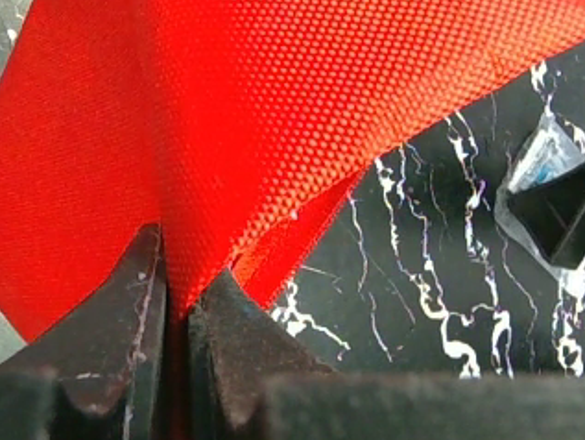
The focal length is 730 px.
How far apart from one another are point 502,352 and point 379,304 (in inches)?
5.21

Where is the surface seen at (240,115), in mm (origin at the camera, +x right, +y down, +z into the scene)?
(-8, -15, 107)

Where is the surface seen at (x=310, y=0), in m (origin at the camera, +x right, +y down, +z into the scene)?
(0.003, -0.033, 0.109)

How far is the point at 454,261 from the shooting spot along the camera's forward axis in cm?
51.8

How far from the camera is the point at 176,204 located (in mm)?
111

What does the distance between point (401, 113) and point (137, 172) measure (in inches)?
2.15

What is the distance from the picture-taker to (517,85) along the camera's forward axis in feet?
1.718

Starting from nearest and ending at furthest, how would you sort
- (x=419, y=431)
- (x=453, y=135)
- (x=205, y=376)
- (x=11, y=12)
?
(x=419, y=431) < (x=205, y=376) < (x=11, y=12) < (x=453, y=135)

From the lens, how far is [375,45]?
0.107m

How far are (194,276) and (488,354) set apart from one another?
47.9 cm

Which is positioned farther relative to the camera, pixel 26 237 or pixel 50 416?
pixel 26 237

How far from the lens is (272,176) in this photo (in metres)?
0.103

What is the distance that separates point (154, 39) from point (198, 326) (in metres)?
0.051

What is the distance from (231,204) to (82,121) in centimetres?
5.5

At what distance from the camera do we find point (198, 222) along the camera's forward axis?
4.26 inches

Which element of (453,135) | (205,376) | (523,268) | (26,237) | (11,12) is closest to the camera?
(205,376)

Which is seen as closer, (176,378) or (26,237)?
(176,378)

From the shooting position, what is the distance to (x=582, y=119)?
57.1cm

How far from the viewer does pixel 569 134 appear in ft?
1.854

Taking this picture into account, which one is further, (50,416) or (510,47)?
(510,47)

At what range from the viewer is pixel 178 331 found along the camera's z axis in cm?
10.8

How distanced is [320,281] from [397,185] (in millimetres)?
81

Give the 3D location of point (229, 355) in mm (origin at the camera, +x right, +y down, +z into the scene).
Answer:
(-7, 15, 83)
